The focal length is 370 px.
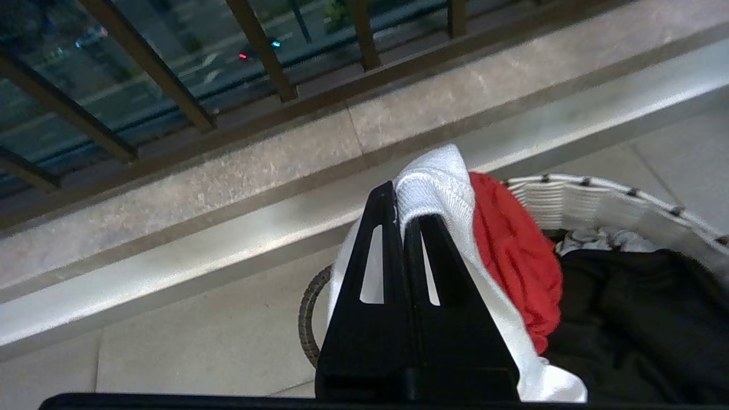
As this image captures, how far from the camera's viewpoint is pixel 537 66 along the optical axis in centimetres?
54.6

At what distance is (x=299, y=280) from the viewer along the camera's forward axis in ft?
2.552

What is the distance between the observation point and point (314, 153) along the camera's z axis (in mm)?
566

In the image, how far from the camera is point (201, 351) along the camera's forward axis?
759 millimetres

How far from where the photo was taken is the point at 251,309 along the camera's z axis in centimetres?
77.3

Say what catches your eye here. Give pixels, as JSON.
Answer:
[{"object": "white garment", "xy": [438, 176]}]

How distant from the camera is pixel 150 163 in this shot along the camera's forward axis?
57.3 cm

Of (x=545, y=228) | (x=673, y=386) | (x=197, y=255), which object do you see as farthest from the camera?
(x=197, y=255)

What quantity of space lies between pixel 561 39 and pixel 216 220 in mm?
597

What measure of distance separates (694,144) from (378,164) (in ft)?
2.119

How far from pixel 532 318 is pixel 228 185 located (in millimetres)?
457

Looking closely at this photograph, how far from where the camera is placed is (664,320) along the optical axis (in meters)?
0.331

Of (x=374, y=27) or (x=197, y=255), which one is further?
(x=197, y=255)

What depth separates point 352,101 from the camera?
575 millimetres

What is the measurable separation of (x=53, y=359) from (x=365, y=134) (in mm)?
877

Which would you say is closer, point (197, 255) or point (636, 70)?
point (636, 70)

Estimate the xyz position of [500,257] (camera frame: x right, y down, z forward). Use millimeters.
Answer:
(123, 44, 340)

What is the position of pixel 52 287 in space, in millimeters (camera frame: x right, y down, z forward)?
(-569, 142, 668)
